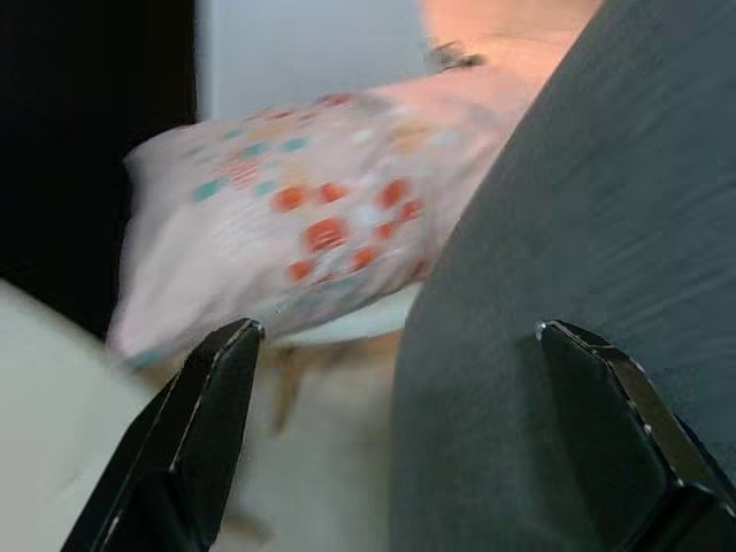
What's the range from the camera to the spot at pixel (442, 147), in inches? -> 22.5 inches.
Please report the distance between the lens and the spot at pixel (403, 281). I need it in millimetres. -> 561 millimetres.
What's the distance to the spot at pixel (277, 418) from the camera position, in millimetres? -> 848 millimetres.
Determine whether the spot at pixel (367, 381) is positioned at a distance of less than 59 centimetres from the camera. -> No.
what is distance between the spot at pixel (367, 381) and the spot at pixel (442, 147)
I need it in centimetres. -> 47.2 centimetres.
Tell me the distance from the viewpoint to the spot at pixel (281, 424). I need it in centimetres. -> 84.1 centimetres.
